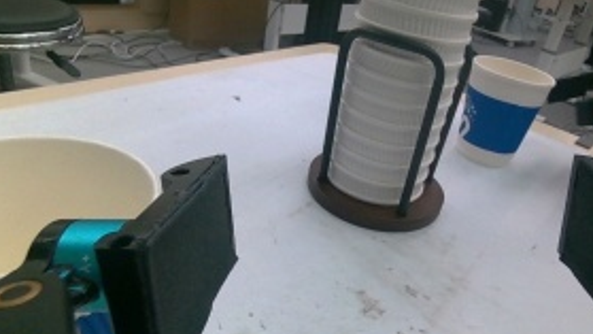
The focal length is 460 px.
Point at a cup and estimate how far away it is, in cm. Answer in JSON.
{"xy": [509, 88], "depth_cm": 41.6}
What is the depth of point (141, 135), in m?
0.372
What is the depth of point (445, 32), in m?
0.276
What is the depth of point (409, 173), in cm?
31.2
